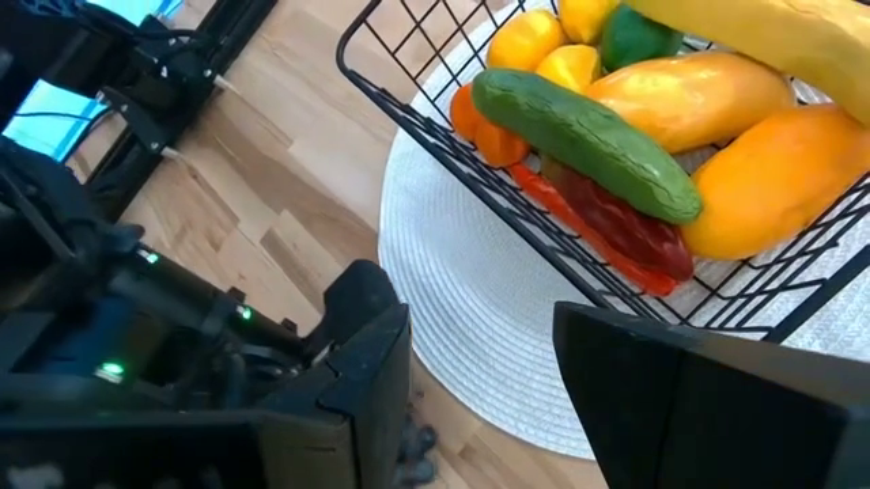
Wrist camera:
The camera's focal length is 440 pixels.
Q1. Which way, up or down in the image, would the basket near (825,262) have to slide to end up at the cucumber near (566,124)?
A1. Up.

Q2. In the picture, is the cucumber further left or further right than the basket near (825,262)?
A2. Left.

